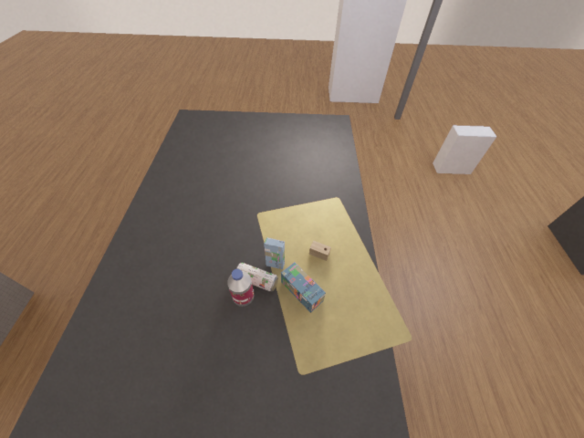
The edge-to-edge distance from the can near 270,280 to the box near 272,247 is 3.5 cm.
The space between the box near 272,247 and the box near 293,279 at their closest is 3.0 cm.
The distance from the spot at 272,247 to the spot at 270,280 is 10.3 cm.
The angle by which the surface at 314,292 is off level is 0°.
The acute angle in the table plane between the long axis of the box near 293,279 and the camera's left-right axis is 48°.
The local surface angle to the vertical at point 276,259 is 0°.
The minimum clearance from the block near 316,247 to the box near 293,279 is 8.8 cm.
